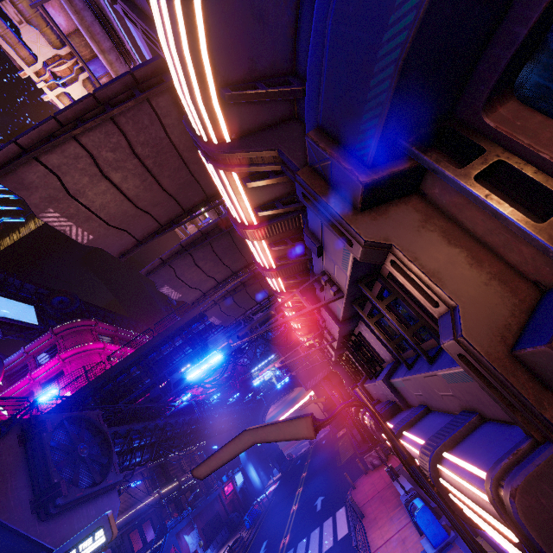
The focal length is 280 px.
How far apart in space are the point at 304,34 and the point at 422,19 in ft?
4.61

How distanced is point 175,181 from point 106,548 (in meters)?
13.0

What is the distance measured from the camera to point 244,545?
2467 cm

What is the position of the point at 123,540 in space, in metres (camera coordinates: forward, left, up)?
(31.66, 17.56, -30.22)

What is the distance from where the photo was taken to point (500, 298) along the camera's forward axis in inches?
79.7

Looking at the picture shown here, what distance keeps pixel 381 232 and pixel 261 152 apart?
1.66 metres

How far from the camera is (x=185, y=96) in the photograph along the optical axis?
9.49 ft

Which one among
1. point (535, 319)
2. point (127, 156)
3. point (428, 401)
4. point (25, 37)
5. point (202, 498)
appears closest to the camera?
point (535, 319)

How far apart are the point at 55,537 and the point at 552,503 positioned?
17.7 m

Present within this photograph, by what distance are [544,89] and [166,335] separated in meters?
28.6

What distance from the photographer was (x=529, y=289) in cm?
203

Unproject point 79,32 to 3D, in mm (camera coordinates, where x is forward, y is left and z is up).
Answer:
(9312, 6621, 8221)

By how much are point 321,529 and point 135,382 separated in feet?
67.0

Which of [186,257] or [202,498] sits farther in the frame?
[202,498]

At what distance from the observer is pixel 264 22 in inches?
93.5

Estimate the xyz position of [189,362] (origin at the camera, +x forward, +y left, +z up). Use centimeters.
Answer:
(2772, 871, -862)

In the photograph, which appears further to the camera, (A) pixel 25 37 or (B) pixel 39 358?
(B) pixel 39 358

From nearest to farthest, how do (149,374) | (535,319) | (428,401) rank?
(535,319), (428,401), (149,374)

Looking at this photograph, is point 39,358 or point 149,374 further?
point 39,358

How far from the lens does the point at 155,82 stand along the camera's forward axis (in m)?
5.64

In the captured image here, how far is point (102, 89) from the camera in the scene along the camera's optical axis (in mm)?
5375

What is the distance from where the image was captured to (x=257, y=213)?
4.40 meters

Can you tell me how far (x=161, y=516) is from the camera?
34.8 m
